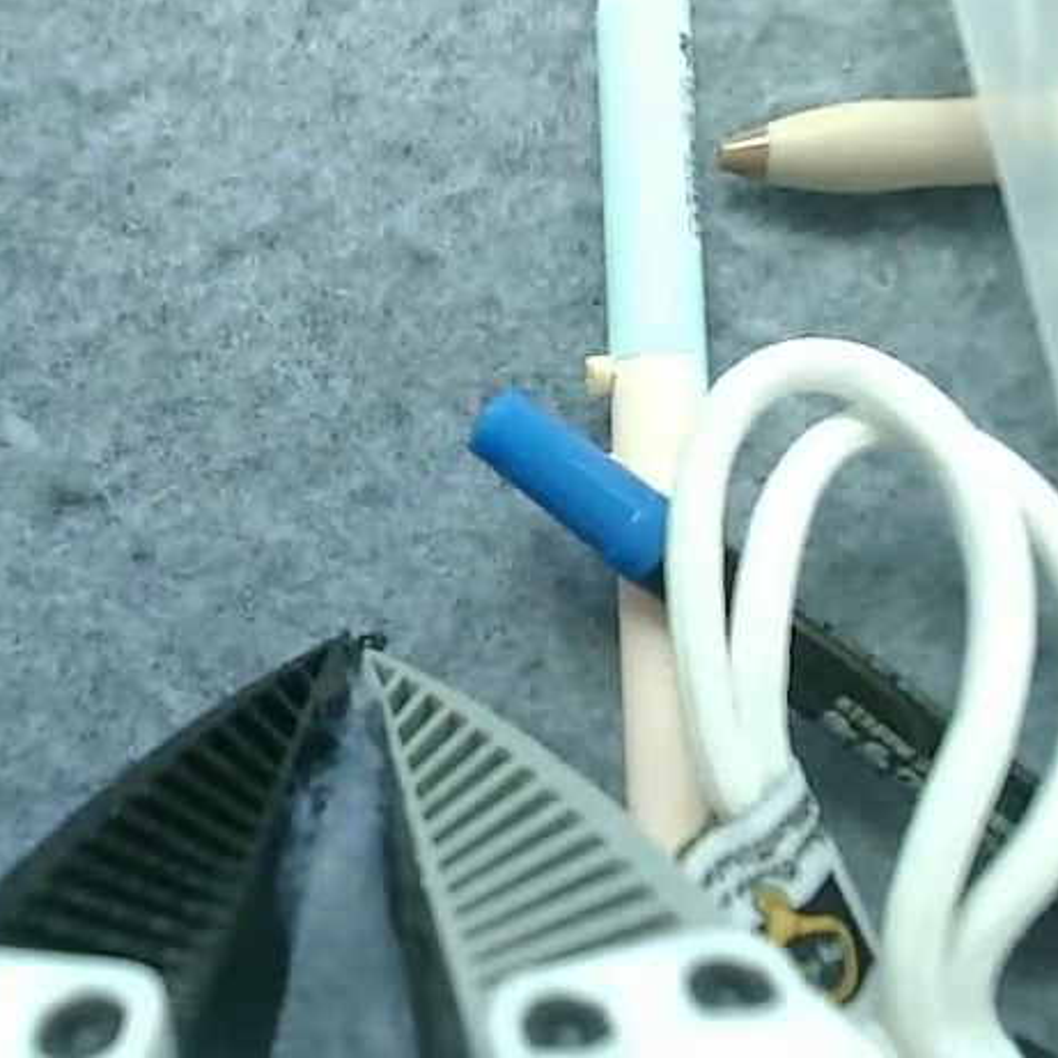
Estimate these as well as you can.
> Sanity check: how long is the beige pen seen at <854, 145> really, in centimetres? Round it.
approximately 3 centimetres
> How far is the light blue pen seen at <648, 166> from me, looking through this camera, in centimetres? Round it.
approximately 13 centimetres
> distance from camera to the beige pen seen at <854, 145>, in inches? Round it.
approximately 5 inches
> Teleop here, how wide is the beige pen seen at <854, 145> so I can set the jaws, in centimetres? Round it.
approximately 1 centimetre
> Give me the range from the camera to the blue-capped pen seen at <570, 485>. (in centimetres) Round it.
approximately 12 centimetres
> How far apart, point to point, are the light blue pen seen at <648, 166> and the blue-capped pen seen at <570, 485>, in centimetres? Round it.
approximately 4 centimetres
